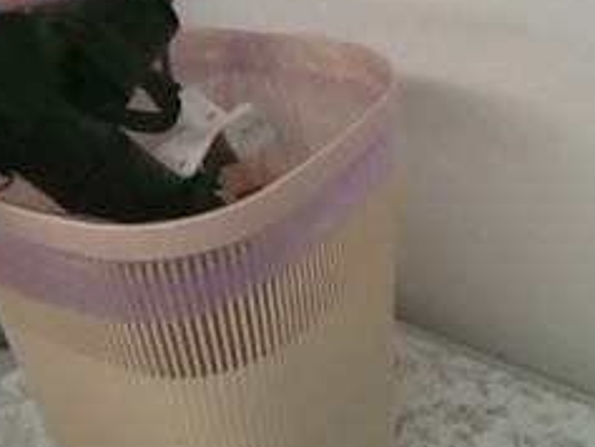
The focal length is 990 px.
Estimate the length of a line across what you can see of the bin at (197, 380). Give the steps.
Actual size ≈ 26.0 cm
Edges: (35, 401), (398, 233)
Size in the image = √((398 − 35)² + (401 − 233)²) = 400 px
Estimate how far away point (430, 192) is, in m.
0.85
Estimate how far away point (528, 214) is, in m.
0.79
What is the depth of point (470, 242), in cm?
84.1
